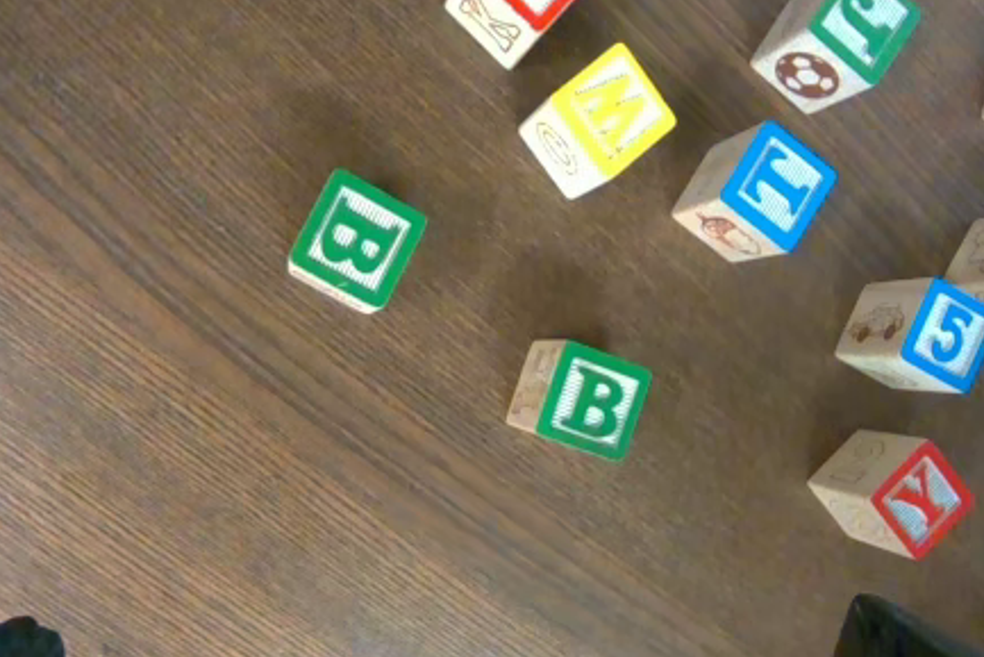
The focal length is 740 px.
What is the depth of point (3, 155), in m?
0.215
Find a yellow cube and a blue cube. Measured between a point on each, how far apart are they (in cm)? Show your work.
Yellow cube: at (601, 117), depth ≈ 21.6 cm
Blue cube: at (760, 189), depth ≈ 22.5 cm
Gap in the image plane ≈ 5.4 cm
Depth gap = 22.5 - 21.6 = 0.9 cm
Total distance = √(gap in the image plane² + depth gap²) = √(5.4² + 0.9²) = 5.5 cm
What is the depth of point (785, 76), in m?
0.249
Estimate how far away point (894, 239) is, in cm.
26.9
